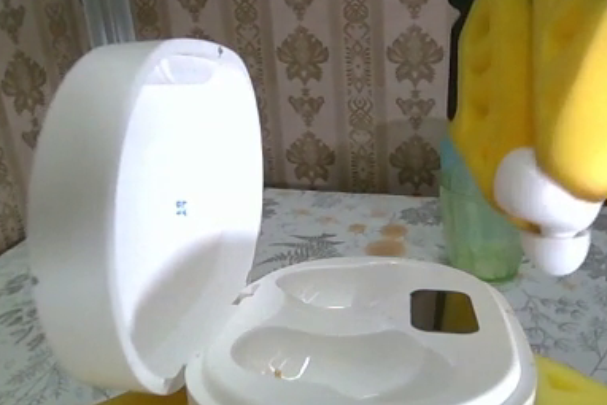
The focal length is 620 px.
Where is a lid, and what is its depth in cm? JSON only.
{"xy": [145, 213], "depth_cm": 7.2}
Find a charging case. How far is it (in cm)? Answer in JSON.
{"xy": [359, 389], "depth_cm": 6.2}
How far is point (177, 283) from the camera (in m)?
0.078
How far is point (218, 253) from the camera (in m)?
0.090
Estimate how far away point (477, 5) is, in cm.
15.9
